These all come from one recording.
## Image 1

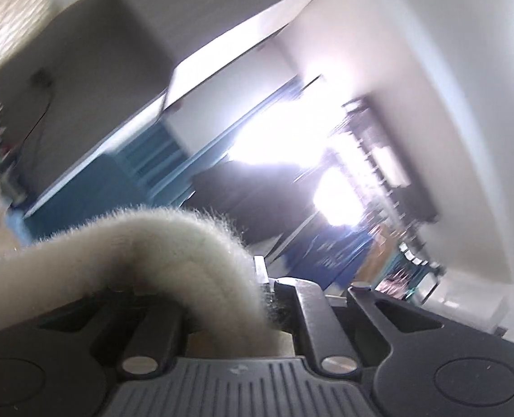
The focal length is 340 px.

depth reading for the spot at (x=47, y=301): 3.2 inches
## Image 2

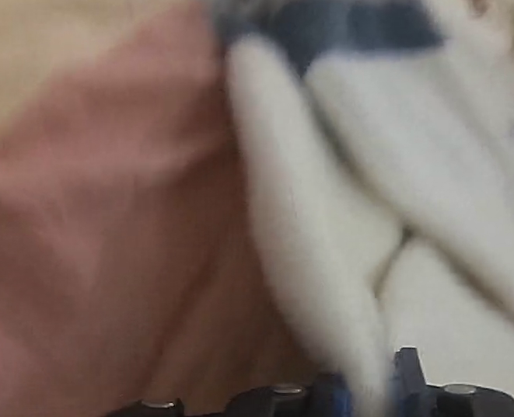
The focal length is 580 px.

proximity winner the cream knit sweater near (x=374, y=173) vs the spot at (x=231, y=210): the spot at (x=231, y=210)
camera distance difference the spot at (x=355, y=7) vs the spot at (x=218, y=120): 2.5 inches
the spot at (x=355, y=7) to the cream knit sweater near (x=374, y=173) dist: 3.7 inches
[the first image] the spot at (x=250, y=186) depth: 63.6 inches
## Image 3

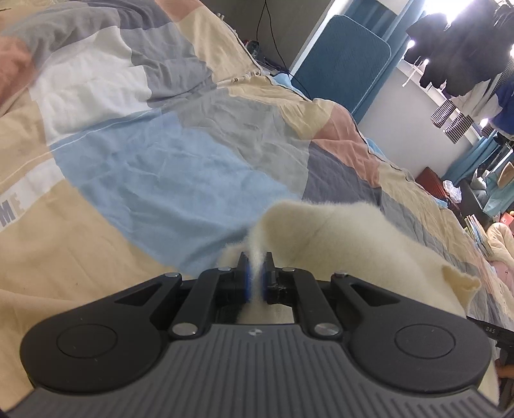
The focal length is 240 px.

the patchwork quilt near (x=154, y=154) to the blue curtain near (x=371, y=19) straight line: 76.2 inches
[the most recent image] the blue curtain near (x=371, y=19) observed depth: 49.3 inches
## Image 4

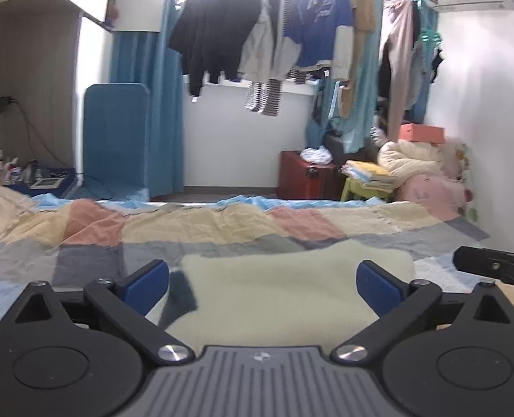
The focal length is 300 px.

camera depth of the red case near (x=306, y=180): 81.1 inches
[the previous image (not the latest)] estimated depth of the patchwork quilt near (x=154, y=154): 8.6 inches
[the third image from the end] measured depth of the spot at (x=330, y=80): 10.0 inches
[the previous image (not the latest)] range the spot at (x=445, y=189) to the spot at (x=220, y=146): 77.0 inches
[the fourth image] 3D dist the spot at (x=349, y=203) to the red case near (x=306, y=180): 38.9 inches
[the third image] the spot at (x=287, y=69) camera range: 41.8 inches
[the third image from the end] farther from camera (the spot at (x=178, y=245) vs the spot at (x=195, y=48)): the spot at (x=195, y=48)
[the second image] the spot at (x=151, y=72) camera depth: 8.5 inches
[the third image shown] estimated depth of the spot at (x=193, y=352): 2.0 inches
